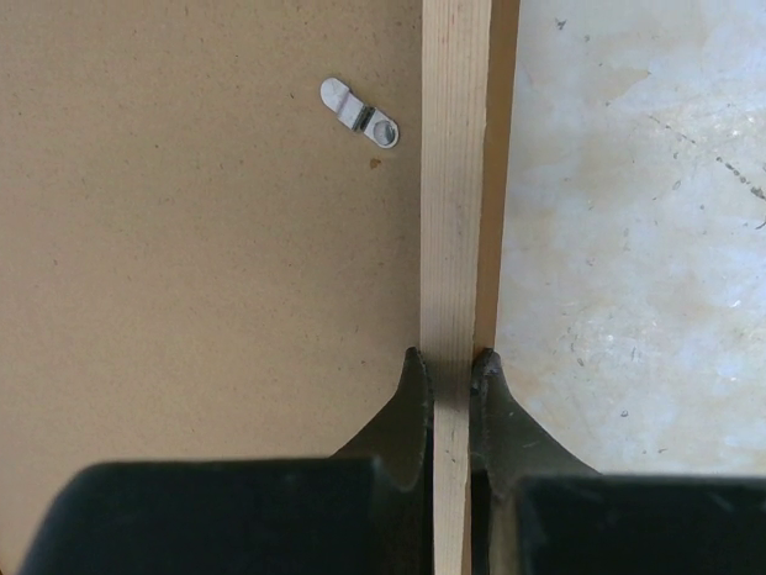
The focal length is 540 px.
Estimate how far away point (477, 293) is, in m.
0.13
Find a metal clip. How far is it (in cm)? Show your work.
Location: (364, 120)
Edge pixels: (321, 86), (395, 142)
Apparent size = sqrt((395 - 321)**2 + (142 - 86)**2) = 93 px
True size ~ 2.9 cm
Distance from the camera = focal length * true size / apparent size = 540 * 2.9 / 93 = 16.8 cm
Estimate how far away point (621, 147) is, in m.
0.17
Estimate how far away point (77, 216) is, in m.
0.21
